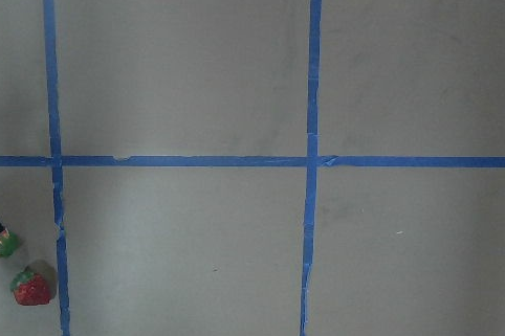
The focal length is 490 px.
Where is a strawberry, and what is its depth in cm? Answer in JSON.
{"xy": [29, 287], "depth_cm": 45.9}
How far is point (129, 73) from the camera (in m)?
0.451
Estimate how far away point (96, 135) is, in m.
0.460
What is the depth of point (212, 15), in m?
0.443
